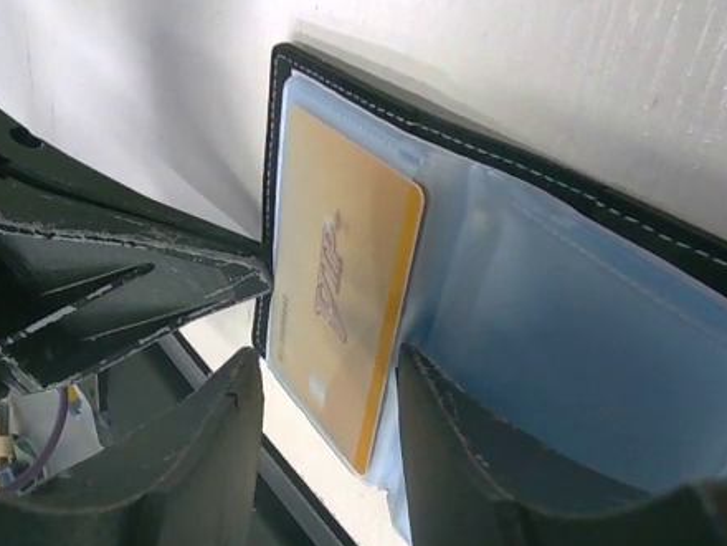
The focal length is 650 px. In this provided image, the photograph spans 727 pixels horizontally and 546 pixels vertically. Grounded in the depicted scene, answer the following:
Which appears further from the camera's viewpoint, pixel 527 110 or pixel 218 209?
pixel 218 209

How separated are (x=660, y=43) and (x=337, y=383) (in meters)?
0.112

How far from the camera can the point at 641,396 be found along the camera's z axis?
0.356 feet

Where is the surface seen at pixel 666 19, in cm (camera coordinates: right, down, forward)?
(4.6, -3.9, 10.1)

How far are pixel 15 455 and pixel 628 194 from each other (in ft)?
2.516

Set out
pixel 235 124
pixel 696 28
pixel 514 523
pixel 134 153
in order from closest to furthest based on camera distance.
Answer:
1. pixel 514 523
2. pixel 696 28
3. pixel 235 124
4. pixel 134 153

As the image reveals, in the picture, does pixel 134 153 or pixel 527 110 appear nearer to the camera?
pixel 527 110

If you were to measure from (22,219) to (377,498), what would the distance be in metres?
0.126

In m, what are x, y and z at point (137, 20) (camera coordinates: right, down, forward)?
(-0.087, -0.098, 0.247)

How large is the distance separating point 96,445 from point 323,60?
36.1cm

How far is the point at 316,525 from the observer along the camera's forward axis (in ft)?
0.743

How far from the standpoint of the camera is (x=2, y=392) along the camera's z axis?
19.5cm

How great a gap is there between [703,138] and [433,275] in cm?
5.8

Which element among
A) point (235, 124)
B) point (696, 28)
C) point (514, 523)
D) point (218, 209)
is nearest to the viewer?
point (514, 523)

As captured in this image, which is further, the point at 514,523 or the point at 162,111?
the point at 162,111

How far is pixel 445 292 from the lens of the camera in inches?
5.46

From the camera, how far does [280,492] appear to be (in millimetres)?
244

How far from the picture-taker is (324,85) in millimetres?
160

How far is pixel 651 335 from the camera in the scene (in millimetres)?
105

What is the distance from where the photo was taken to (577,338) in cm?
11.6

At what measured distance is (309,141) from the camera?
0.166 metres

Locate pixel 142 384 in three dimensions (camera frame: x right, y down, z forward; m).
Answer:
(-0.114, 0.057, 0.327)
